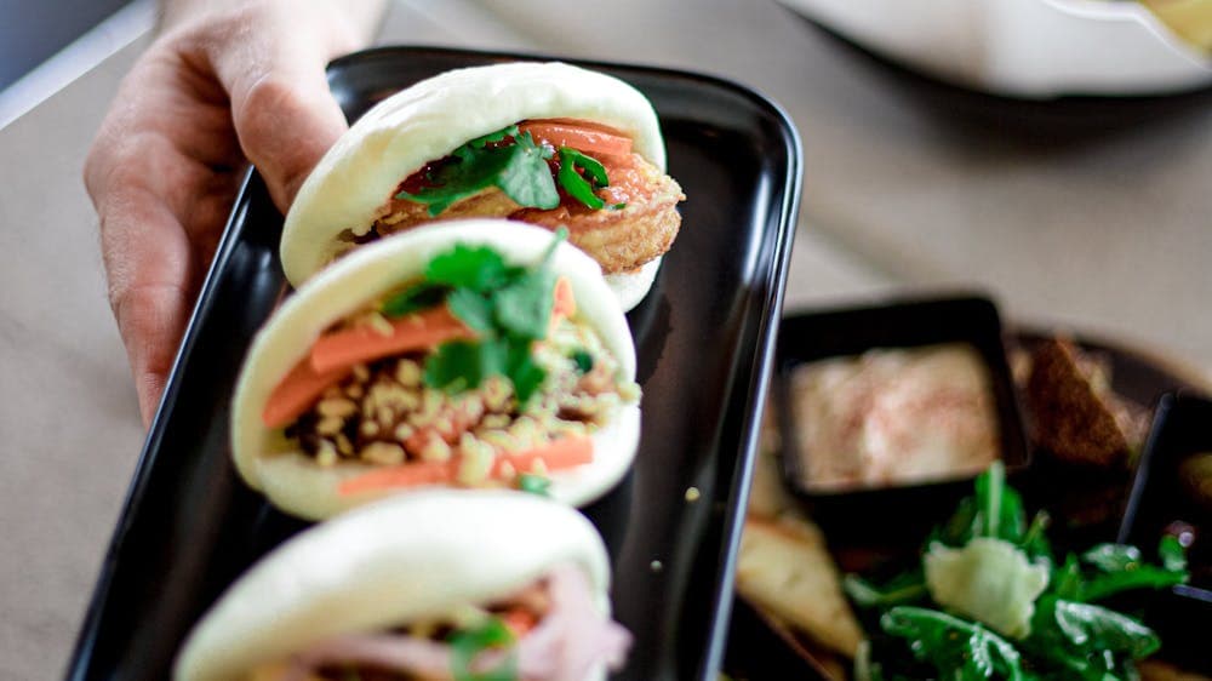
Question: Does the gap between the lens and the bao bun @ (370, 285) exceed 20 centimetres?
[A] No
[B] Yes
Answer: B

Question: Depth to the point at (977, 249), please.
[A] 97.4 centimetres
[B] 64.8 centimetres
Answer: B

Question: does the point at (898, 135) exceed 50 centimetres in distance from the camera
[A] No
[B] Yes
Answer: B

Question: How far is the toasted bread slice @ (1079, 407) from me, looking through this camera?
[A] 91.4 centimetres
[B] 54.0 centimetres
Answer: B

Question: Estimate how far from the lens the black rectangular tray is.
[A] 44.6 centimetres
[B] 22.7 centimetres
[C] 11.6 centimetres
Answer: A

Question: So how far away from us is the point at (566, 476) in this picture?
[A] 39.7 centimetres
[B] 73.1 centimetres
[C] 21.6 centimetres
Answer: A

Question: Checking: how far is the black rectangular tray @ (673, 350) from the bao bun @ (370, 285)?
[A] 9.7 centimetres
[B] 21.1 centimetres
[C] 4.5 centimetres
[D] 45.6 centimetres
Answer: A

